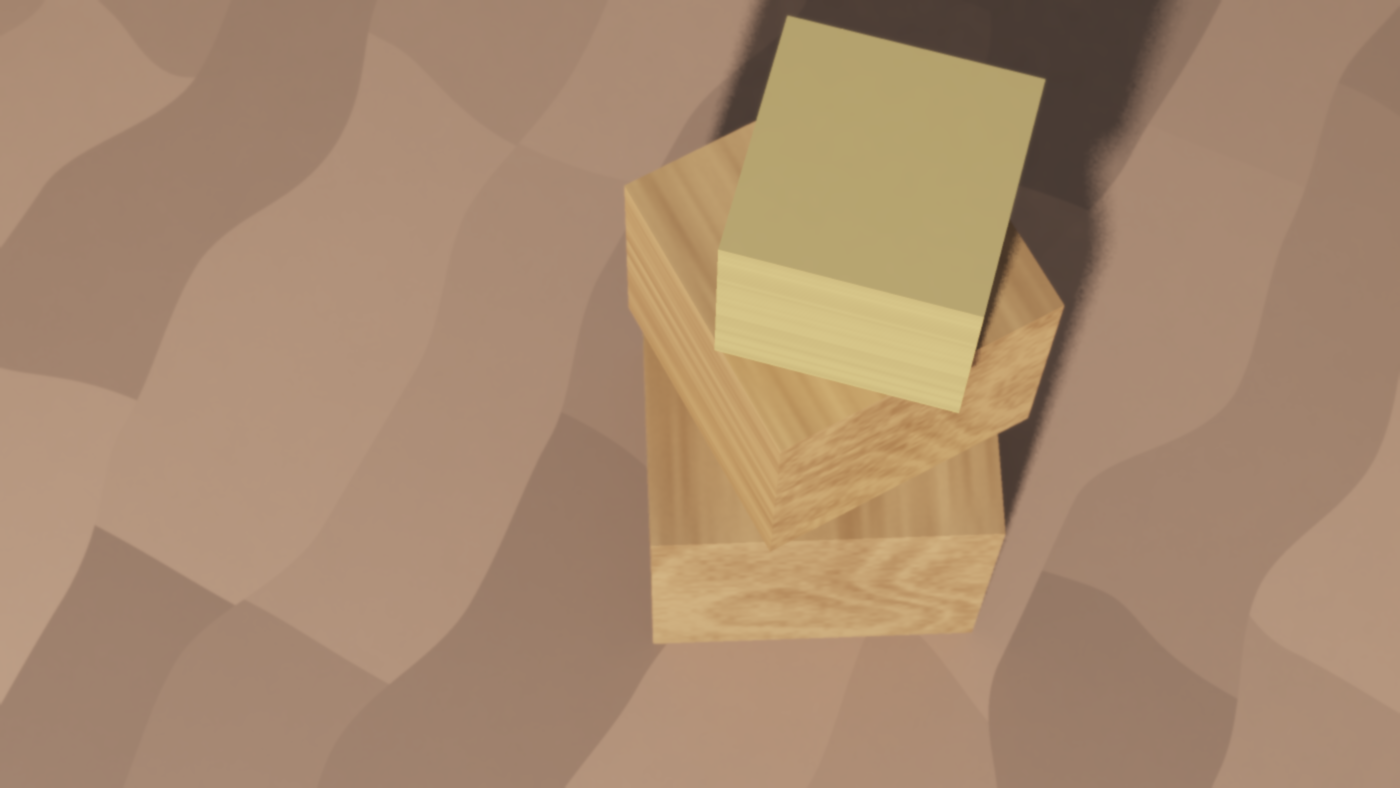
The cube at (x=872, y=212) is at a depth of 314 mm.
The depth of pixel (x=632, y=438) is 423 mm.
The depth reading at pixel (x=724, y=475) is 374 mm.
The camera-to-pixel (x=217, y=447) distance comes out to 422 mm.
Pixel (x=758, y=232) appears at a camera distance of 313 mm.
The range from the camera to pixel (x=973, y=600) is 398 mm.
